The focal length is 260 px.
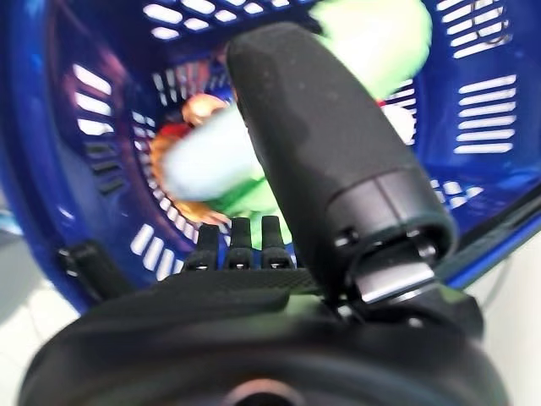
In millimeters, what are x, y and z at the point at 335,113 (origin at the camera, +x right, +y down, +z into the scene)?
(16, -20, 60)

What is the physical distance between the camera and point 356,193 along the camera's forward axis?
53mm

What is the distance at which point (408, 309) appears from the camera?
5.3 cm

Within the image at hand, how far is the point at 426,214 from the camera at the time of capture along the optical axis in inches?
2.00

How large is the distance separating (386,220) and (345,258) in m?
0.011

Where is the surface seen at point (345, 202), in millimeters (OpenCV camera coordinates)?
(16, 1, 53)

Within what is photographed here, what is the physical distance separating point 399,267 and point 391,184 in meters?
0.018

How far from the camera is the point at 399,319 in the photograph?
0.179 ft

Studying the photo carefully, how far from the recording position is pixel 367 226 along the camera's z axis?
51mm

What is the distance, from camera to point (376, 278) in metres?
0.055

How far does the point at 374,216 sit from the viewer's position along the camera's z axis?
0.167ft

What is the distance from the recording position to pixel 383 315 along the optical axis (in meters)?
0.055

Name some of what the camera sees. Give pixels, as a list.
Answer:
- basket (51, 127)
